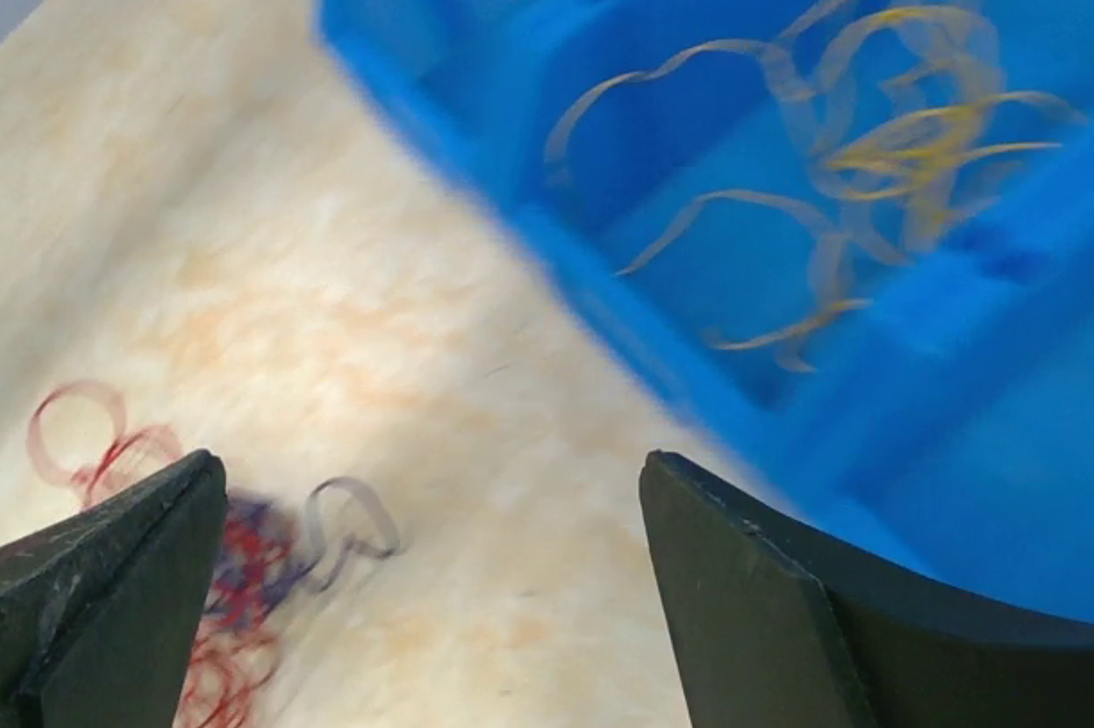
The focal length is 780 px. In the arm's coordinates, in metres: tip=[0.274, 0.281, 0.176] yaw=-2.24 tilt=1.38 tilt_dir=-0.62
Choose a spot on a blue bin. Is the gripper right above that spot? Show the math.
Blue bin: at (987, 443)
Spot straight below the gripper: (571, 620)
Gap right in the image ≈ 0.150 m
Gap up in the image ≈ 0.049 m
Image right, in the arm's axes = (cos(yaw), sin(yaw)) = (cos(-2.24), sin(-2.24)) = (-0.620, -0.784)
Image up, in the arm's axes = (-sin(yaw), cos(yaw)) = (0.784, -0.620)
Move = gap right * image right + gap up * image up = 0.150 * (-0.620, -0.784) + 0.049 * (0.784, -0.620) = (-0.055, -0.148) m
Goal = tip + move = (0.274, 0.281) + (-0.055, -0.148) = (0.219, 0.133) m
Distance to move = sqrt((-0.055)^2 + (-0.148)^2) = 0.158 m
Lined up (within 0.02 m)? 0.158 >= 0.02, so no
